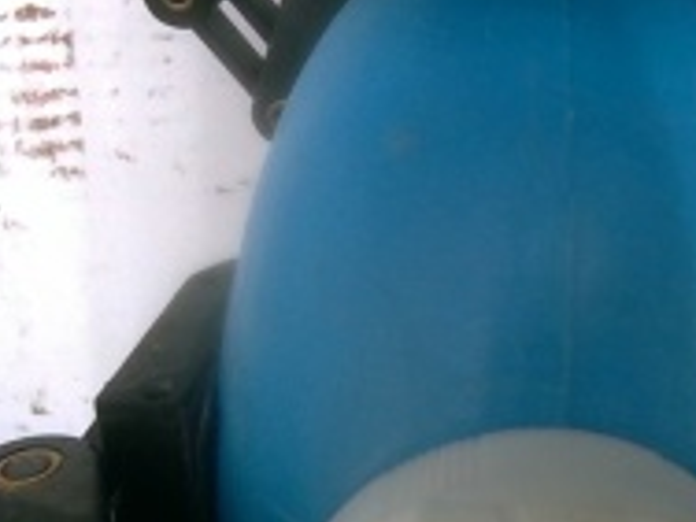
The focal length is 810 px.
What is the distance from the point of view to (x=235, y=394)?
0.252ft

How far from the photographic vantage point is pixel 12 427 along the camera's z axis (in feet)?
1.310

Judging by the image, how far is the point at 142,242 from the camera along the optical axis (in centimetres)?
37.5

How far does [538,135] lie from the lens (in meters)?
0.069

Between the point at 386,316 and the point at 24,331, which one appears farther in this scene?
the point at 24,331

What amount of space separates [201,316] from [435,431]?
1.41 inches

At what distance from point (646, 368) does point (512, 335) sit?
0.037 feet

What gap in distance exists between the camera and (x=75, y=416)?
15.63 inches

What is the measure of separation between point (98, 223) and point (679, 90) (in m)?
0.334

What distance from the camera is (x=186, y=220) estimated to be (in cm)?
37.2

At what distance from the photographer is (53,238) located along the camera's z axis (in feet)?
1.229

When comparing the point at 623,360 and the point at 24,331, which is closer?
the point at 623,360

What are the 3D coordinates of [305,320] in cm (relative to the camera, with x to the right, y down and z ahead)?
(-0.4, 0.5, 7.2)

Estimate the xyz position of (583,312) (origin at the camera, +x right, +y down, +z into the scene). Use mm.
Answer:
(20, 4, 66)

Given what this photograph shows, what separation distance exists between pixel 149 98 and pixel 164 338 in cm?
28.9

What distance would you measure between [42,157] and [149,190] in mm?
48

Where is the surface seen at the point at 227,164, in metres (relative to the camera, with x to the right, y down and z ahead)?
(-0.053, -0.043, 0.365)

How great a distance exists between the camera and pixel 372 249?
70mm

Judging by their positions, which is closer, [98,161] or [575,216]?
[575,216]

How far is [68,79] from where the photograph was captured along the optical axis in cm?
35.6
